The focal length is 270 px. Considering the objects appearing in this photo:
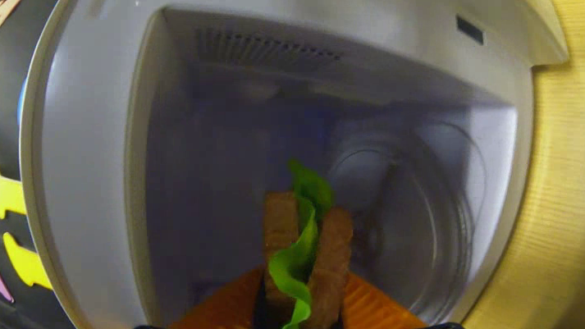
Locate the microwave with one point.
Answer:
[93, 133]

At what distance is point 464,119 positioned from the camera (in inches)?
5.73

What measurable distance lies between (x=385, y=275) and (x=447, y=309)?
74 mm

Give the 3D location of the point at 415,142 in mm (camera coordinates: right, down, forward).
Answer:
(97, -20, 190)

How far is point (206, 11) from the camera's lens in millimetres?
55

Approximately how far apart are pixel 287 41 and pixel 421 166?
0.155m

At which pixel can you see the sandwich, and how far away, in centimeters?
[303, 247], 10.3 centimeters

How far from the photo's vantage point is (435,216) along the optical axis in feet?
0.555

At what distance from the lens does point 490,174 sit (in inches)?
5.07

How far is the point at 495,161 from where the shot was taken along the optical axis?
0.125 m

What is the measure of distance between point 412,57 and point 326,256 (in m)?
0.091

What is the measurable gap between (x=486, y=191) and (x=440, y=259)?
0.067 metres

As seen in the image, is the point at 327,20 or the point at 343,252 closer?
the point at 327,20

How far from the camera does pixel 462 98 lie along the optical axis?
12.0 centimetres

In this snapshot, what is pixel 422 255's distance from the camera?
173mm

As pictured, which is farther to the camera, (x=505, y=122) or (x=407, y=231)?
(x=407, y=231)

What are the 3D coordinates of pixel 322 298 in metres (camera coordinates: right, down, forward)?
(0.012, 0.060, 0.091)

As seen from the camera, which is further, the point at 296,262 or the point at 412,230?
the point at 412,230

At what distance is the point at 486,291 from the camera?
0.139 m
